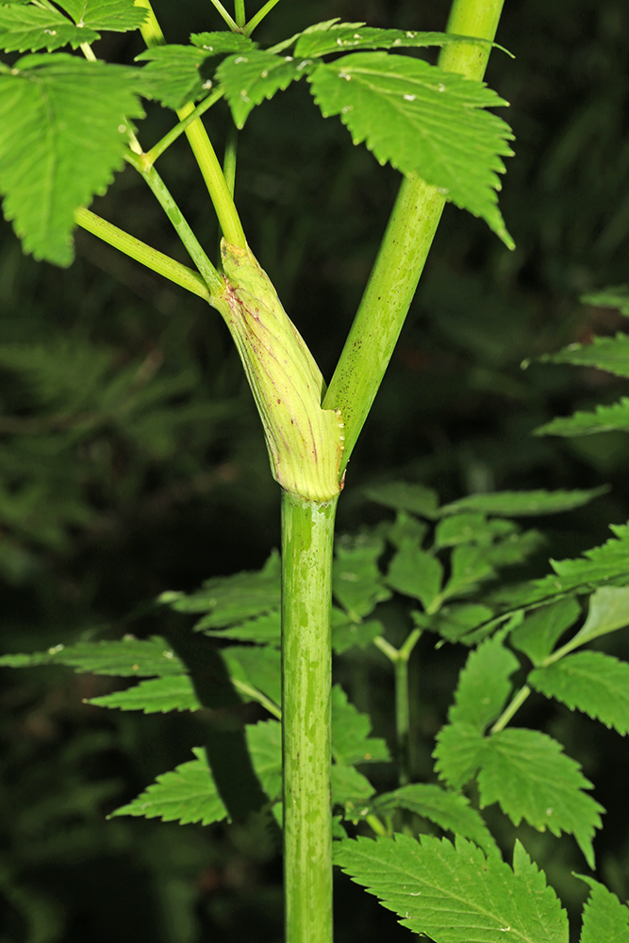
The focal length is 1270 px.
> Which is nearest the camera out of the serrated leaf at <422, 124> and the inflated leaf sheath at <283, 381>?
The serrated leaf at <422, 124> and the inflated leaf sheath at <283, 381> differ in depth, and the closer of them is the serrated leaf.
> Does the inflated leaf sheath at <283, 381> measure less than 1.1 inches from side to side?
yes
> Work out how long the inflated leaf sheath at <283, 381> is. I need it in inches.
End to end, the inflated leaf sheath at <283, 381> spans about 2.5 inches.
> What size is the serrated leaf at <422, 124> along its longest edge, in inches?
The longest measurement of the serrated leaf at <422, 124> is around 2.0 inches.
